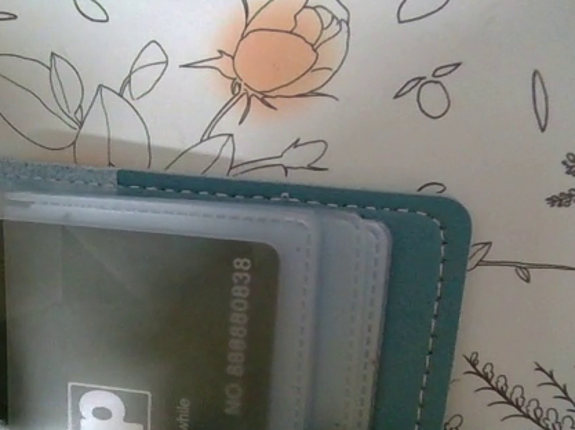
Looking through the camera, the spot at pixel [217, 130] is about 9.1cm away.
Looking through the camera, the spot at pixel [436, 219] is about 8.4cm away.
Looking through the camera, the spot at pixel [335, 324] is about 8.2cm away.
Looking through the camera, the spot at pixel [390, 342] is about 8.5cm away.
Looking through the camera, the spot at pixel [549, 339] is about 8.6cm away.
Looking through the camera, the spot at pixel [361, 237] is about 8.2cm away.
